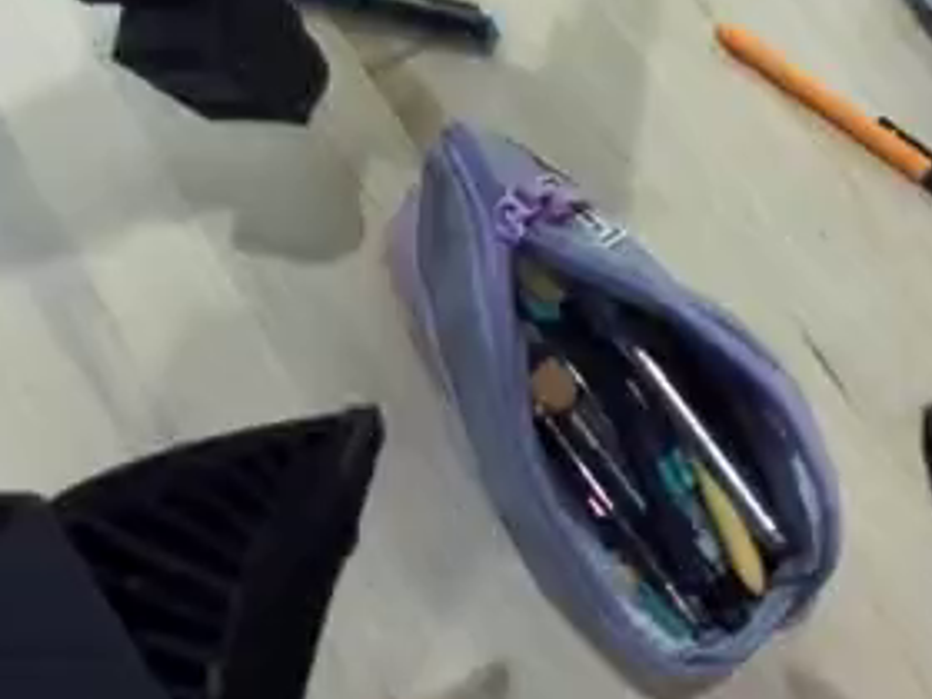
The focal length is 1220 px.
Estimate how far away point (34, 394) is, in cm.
46.0
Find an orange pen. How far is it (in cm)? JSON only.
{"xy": [873, 131], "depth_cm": 52.7}
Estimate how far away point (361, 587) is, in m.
0.45
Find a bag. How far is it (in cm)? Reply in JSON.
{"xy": [497, 224], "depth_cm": 40.2}
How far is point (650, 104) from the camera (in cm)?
53.0
